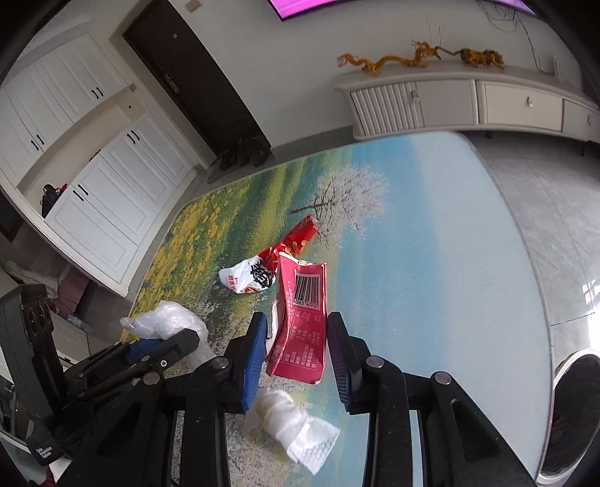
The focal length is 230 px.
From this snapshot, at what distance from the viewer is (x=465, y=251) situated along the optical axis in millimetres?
157

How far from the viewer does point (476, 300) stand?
13.4 centimetres

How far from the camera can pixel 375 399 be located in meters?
0.064

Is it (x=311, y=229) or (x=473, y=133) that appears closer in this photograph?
(x=311, y=229)

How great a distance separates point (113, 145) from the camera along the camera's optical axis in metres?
1.289

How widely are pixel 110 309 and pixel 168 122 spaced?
1828mm

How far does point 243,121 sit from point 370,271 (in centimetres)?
213.3

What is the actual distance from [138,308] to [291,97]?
1259 mm

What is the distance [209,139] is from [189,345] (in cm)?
247.1

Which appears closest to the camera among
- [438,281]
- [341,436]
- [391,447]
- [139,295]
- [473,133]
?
[391,447]

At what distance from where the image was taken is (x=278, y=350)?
0.117 metres

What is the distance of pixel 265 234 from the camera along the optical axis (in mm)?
284

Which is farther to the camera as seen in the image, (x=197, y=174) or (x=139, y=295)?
(x=197, y=174)

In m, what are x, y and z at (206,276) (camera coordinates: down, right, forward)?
(0.021, -0.121, 0.294)

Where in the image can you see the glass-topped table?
(488, 239)

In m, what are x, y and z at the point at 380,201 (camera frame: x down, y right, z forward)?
(-0.063, 0.090, 0.230)

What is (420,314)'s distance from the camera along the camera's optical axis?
0.497 ft

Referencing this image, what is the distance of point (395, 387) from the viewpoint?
62 mm
